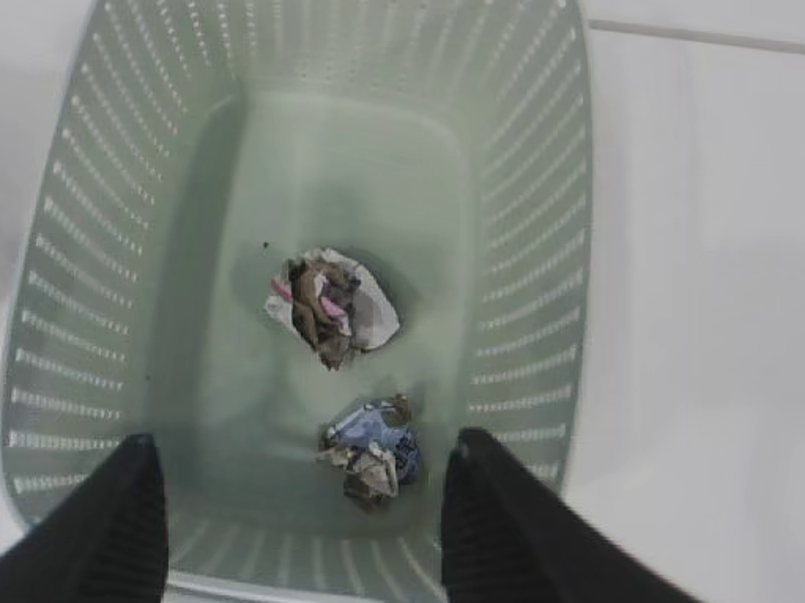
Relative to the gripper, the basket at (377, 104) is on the right.
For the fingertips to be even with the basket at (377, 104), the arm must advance 0.225 m.
